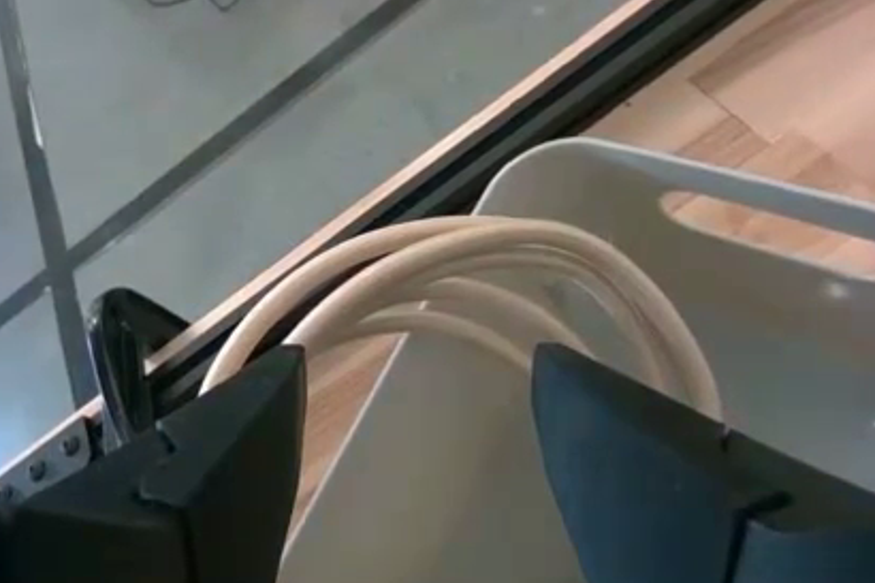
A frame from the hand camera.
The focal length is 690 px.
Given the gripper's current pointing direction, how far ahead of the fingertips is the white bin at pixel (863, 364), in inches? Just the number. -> 3.2
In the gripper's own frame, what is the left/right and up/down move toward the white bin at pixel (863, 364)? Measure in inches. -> 5.6 to the right; 1.8 down
